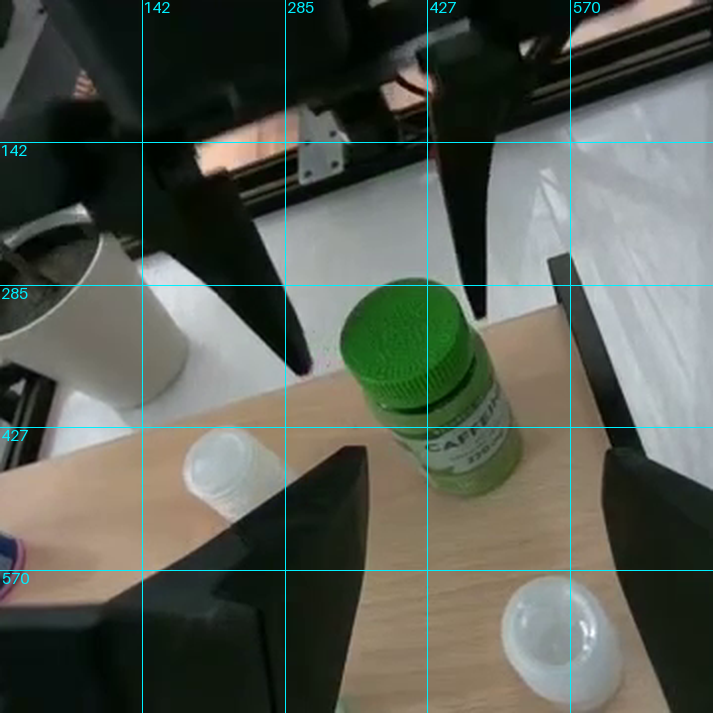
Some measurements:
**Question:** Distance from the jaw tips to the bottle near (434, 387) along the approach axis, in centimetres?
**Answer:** Approx. 10.3 centimetres.

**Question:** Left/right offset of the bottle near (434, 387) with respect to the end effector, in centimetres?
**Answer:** Left by 0.9 centimetres.

